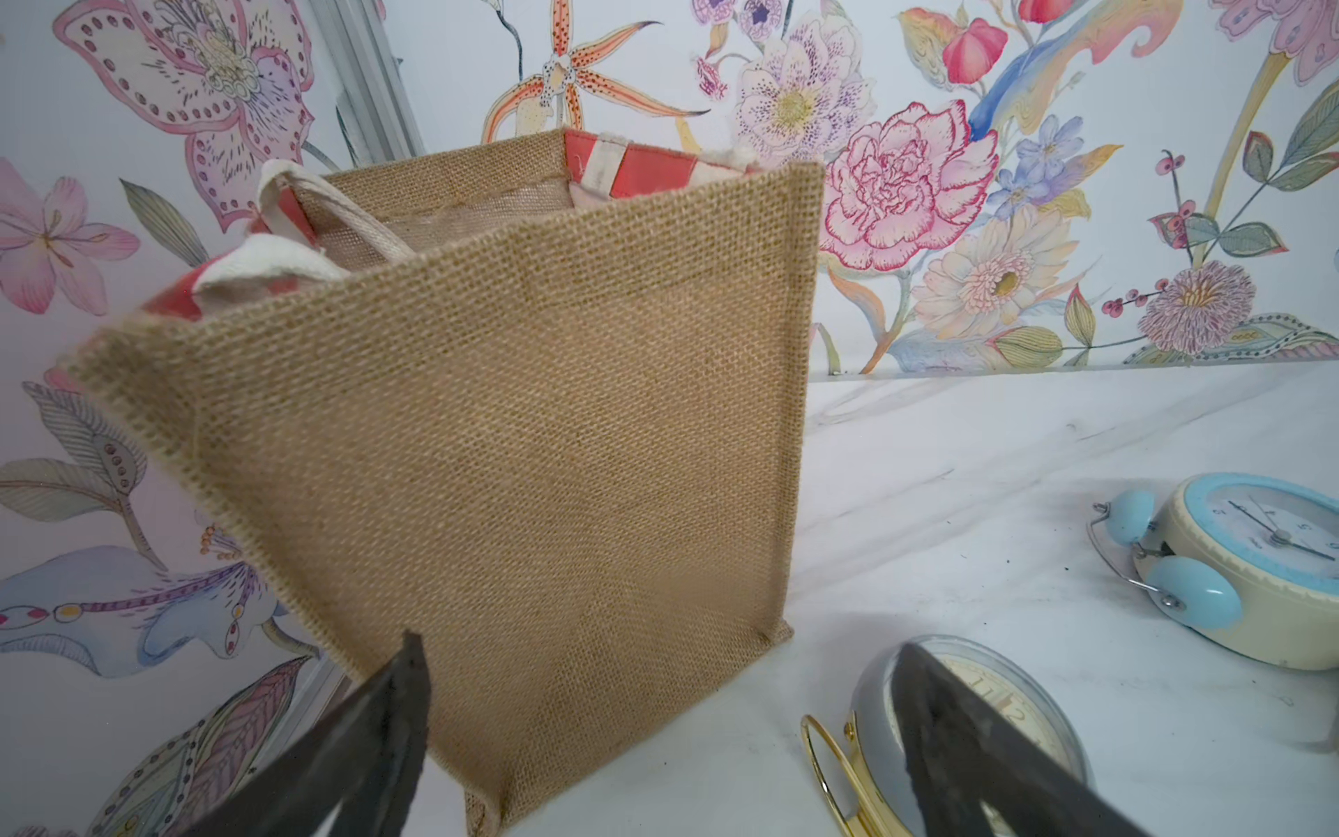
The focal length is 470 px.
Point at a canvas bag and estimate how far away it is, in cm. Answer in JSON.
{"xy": [507, 434], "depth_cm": 15.2}
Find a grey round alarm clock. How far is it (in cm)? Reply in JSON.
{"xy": [876, 717], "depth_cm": 19.5}
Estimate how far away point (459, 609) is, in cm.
16.8
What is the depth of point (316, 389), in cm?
11.5
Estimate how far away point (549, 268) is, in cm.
13.5
